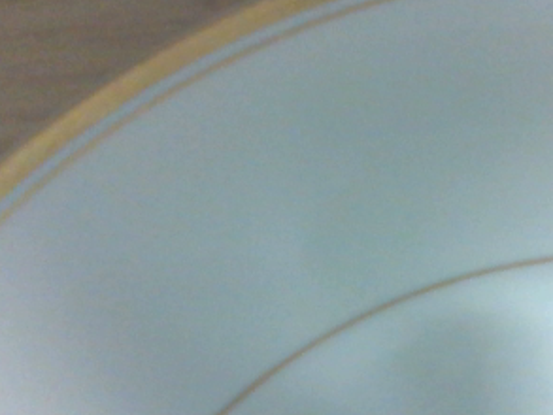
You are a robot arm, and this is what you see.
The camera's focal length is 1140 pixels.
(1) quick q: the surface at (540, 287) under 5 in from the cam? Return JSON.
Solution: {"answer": false}
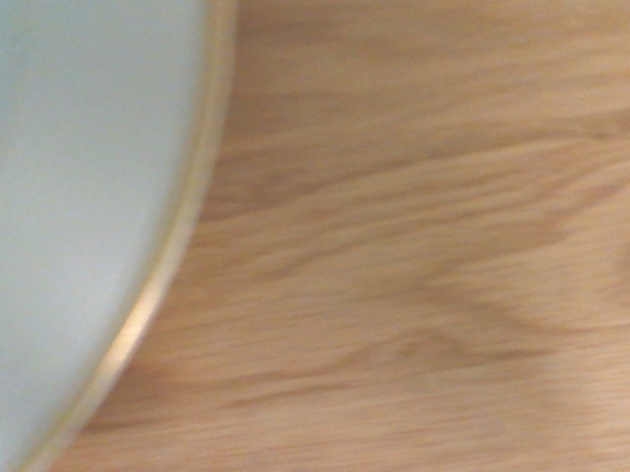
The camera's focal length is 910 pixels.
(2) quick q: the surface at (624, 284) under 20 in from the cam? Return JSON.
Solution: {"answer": true}
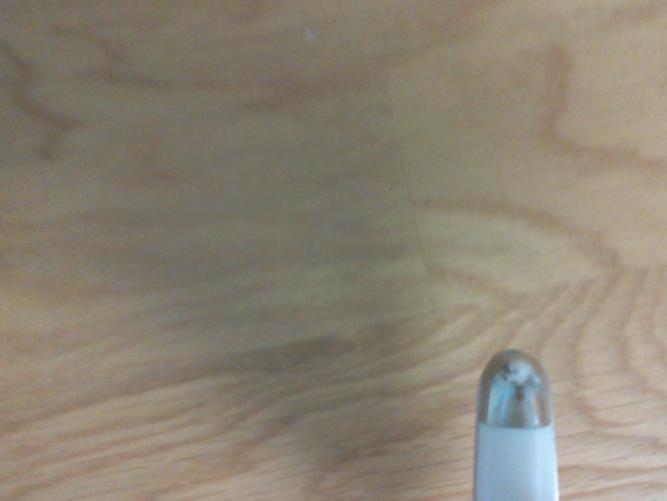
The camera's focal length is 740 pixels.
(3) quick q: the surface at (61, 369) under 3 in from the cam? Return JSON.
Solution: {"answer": false}
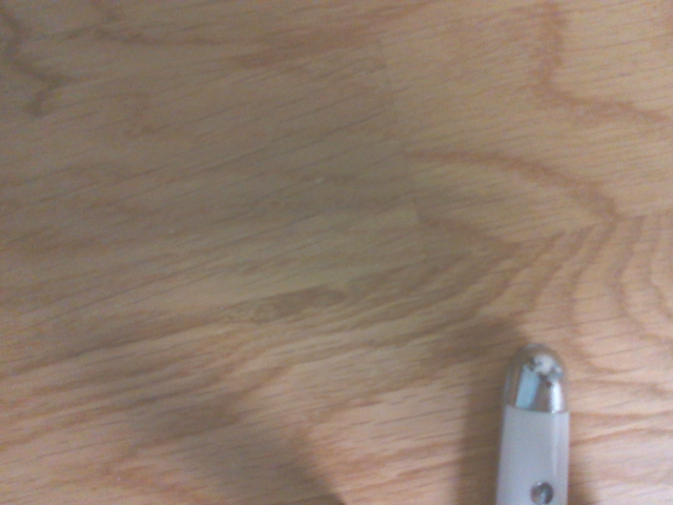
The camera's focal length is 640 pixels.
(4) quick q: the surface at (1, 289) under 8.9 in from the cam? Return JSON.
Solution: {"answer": true}
